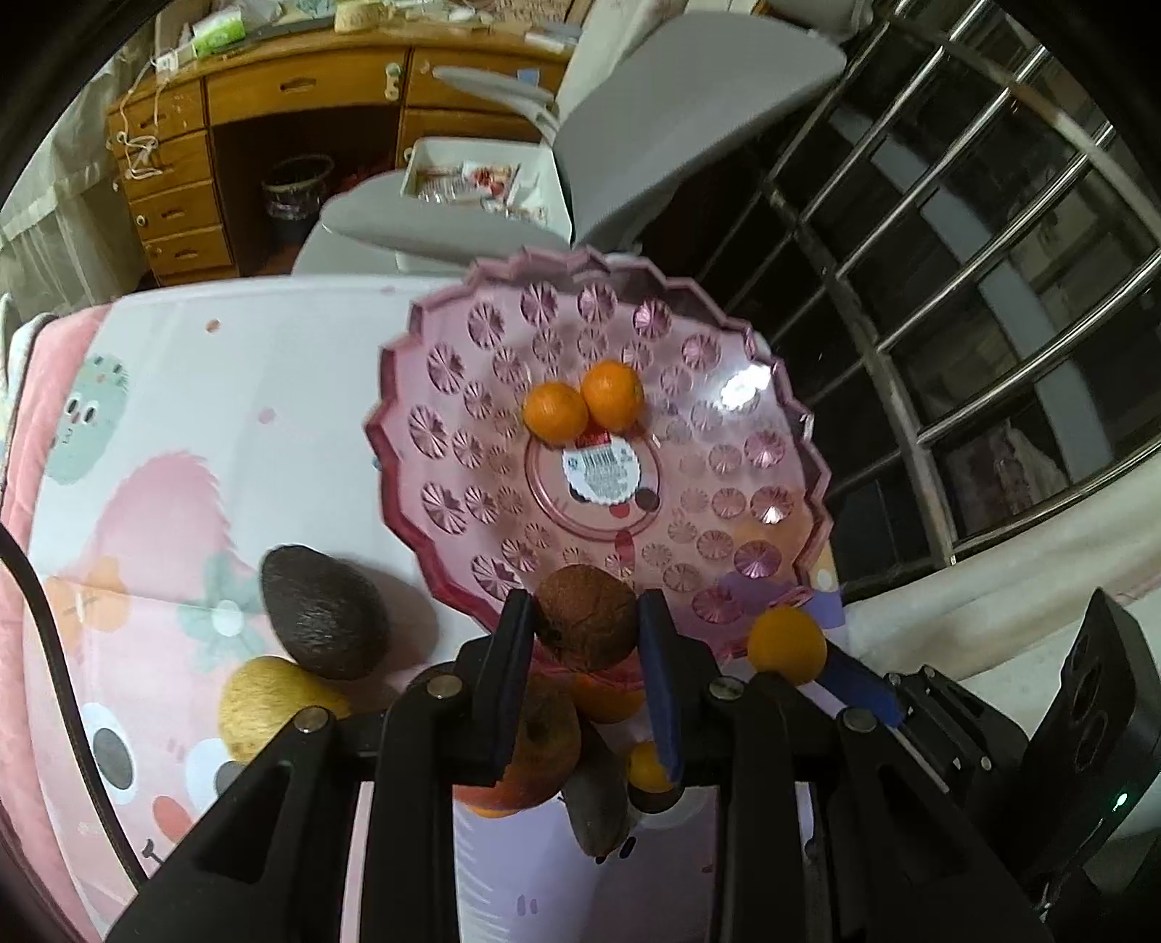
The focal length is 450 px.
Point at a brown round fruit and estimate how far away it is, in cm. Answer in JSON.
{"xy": [590, 610], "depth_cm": 11.0}
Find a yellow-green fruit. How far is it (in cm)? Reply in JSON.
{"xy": [268, 689], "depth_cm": 13.9}
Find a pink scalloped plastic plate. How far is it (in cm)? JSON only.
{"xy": [723, 521], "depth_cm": 28.2}
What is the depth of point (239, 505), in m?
0.213
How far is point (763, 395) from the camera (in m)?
0.298
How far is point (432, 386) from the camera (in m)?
0.229
